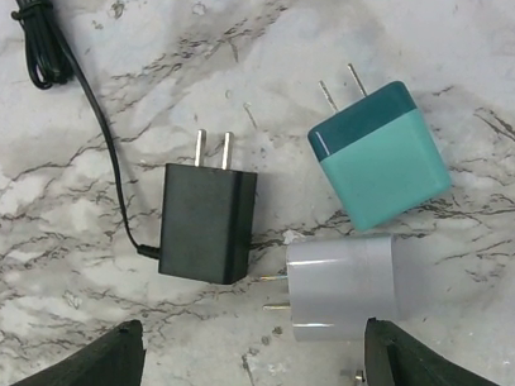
Is the teal plug at 377,153 closer to the right or left edge of the photo?
right
An instruction says 'move ___ from the white plug at 341,277 to reach the black plug at 209,201' in the camera's view. Which word would make it wrong, right or left?
right
